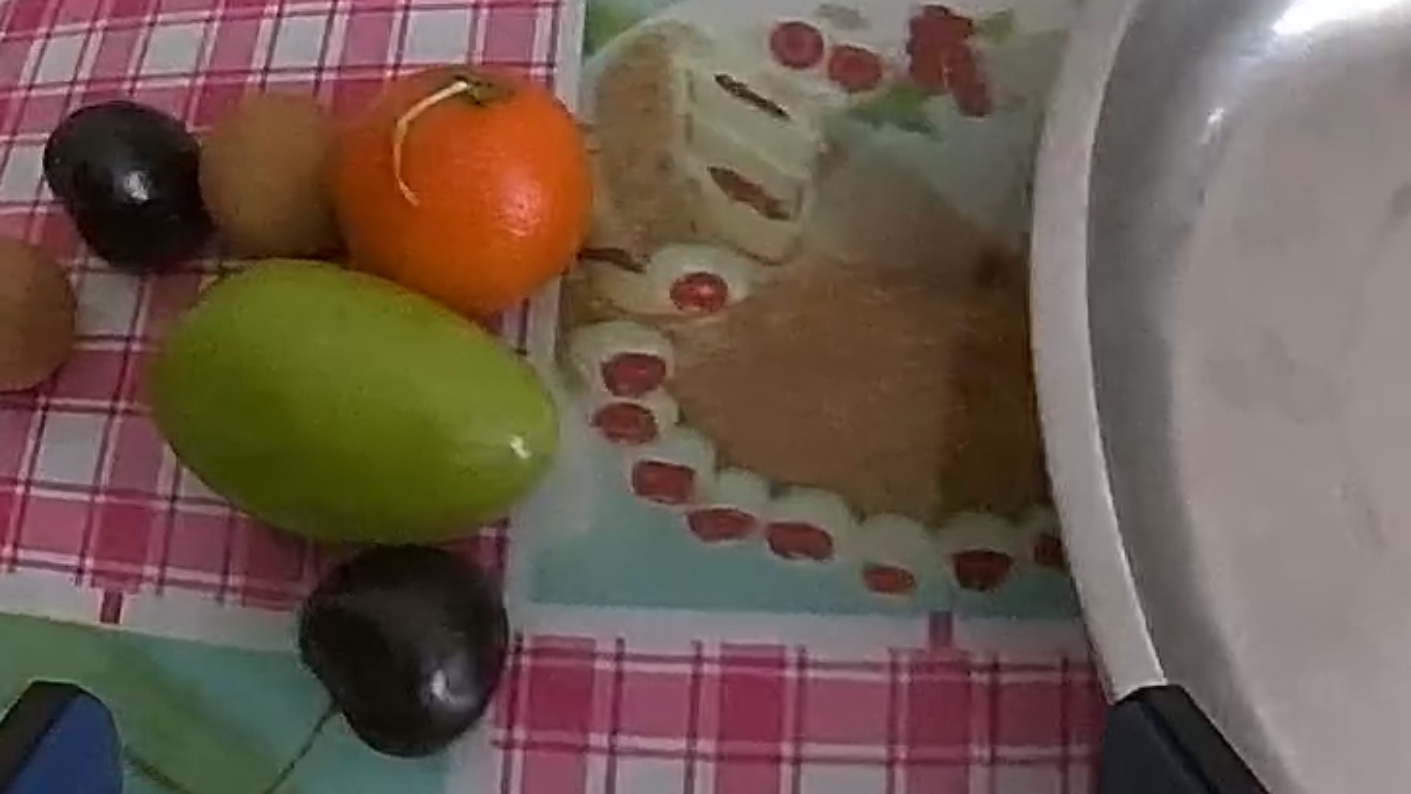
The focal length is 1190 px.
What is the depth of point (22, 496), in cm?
17.9
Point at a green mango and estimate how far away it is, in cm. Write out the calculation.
Position in the image: (318, 396)
Edges: (290, 531), (409, 292)
Span in pixels = √((409 - 290)² + (531 - 292)²) = 267 px
Actual span ≈ 3.5 cm
Depth = focal length × actual span / span in pixels = 1190 × 3.5 / 267 = 15.6 cm
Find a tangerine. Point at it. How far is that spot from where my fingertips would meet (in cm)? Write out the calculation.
Where the fingertips would meet: at (607, 684), depth ≈ 12.9 cm
Tangerine: at (459, 177), depth ≈ 15.8 cm
Forward = object depth - fingertip depth = 15.8 - 12.9 = 2.9 cm
Right of the fingertips ≈ -2.0 cm
Down from the fingertips ≈ -6.1 cm
Total distance = √(forward² + right² + down²) = √(2.9² + (-2.0)² + (-6.1)²) = 7.0 cm
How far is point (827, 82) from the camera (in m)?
0.195
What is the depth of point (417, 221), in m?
0.157
